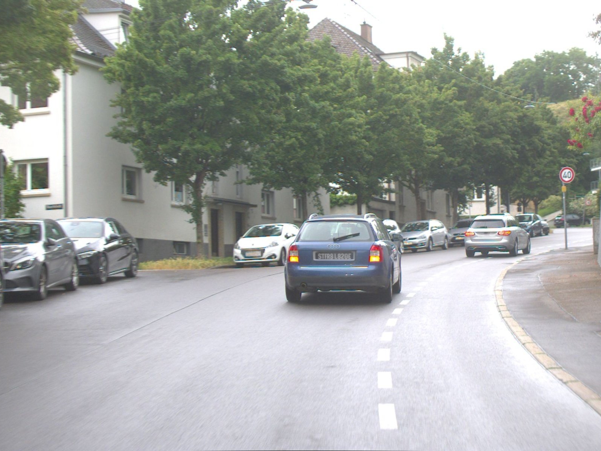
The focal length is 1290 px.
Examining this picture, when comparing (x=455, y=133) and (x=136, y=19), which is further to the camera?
(x=455, y=133)

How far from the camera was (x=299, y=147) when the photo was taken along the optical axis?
51.2 meters

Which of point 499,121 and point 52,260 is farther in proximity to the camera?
point 499,121

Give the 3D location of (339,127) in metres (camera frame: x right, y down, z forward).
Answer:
(1.57, -3.94, 51.92)

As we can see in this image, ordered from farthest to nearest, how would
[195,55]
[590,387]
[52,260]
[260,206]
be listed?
[260,206] → [195,55] → [52,260] → [590,387]

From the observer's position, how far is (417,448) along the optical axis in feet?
26.8

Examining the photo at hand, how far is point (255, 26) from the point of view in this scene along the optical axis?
142 ft

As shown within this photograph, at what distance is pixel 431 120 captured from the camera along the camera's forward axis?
2391 inches

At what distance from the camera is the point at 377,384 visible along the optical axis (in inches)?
431

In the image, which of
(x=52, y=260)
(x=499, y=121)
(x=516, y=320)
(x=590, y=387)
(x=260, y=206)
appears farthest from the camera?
(x=499, y=121)

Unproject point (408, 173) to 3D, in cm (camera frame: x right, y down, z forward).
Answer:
(565, -268, 6716)

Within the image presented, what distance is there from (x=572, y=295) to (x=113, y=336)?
9.23m

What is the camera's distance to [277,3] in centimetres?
4374

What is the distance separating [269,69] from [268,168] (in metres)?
8.98

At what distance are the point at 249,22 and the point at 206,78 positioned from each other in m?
2.80

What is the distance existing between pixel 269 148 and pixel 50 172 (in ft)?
28.9

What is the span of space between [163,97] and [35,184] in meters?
7.24

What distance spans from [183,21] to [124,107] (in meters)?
5.56

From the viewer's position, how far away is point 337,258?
63.8 feet

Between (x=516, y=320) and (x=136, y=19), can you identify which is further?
(x=136, y=19)

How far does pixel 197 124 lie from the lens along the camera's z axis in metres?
42.7

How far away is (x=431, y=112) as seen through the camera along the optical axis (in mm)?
67081

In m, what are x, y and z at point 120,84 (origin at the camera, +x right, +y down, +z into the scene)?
(-6.43, -4.99, 45.93)
